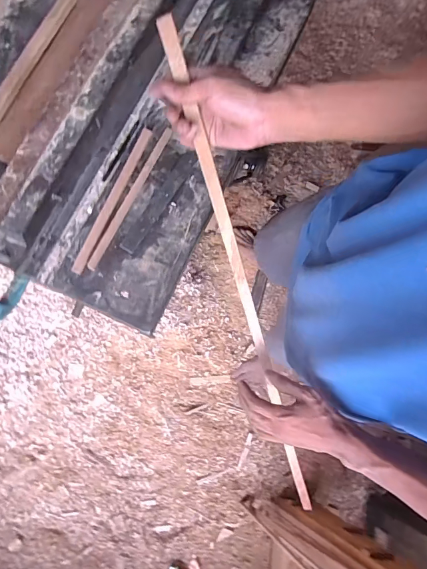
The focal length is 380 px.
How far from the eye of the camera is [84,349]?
1249 millimetres

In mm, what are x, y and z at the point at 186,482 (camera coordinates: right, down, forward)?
(-93, 652, 1258)

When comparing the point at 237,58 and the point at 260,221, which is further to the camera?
the point at 260,221

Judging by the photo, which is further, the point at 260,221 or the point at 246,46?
the point at 260,221

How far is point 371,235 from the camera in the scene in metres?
0.373

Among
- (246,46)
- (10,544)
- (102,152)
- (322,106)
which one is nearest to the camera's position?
(322,106)

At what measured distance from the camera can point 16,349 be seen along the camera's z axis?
123.3cm

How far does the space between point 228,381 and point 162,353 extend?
9.54 inches

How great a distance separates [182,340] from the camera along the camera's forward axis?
1.273 meters

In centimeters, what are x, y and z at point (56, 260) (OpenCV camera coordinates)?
(-27.2, -4.1, 64.4)

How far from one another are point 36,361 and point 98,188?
80.2 centimetres

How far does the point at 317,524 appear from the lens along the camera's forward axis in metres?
1.044

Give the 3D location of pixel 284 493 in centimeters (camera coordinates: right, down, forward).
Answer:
(22.3, 68.0, 126.5)

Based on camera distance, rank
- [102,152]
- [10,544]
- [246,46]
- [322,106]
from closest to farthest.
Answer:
[322,106] < [102,152] < [246,46] < [10,544]

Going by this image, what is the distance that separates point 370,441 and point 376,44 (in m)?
1.681

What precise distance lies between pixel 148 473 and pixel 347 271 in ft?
3.604

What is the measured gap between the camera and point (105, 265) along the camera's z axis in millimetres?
640

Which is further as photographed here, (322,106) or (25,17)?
(25,17)

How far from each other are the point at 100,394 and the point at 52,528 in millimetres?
436

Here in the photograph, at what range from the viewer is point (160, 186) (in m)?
0.678

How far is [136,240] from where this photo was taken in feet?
2.140

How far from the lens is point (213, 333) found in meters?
1.294

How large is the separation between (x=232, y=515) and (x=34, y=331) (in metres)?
0.887
